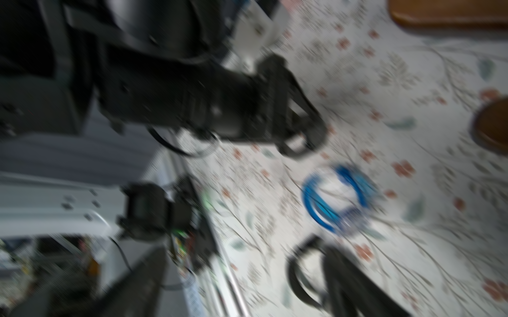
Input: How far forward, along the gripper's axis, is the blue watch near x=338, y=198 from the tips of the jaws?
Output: 11.9 cm
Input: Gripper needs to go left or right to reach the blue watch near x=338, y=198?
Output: Right
